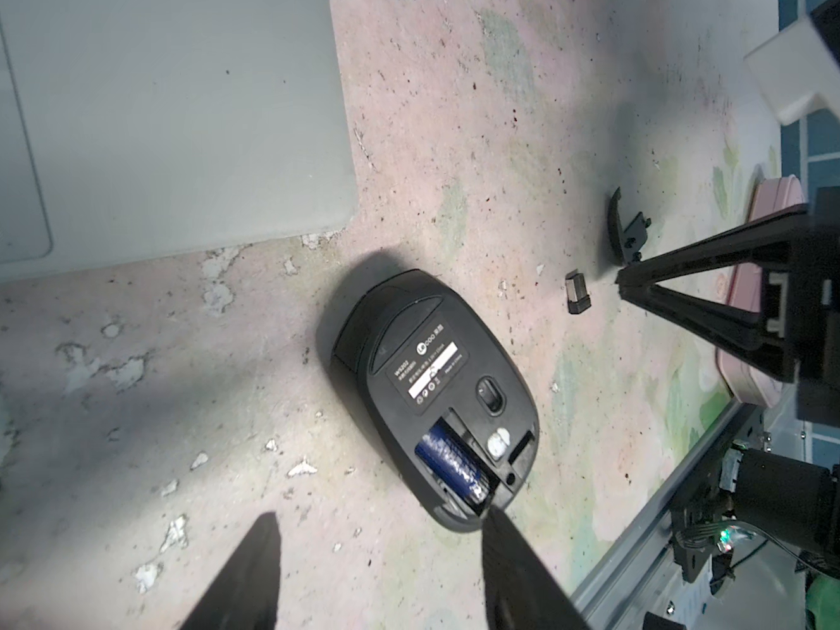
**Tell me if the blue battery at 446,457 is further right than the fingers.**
yes

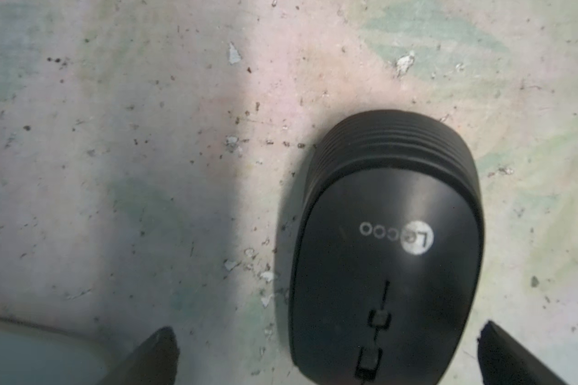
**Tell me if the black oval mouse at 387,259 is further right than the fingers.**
yes

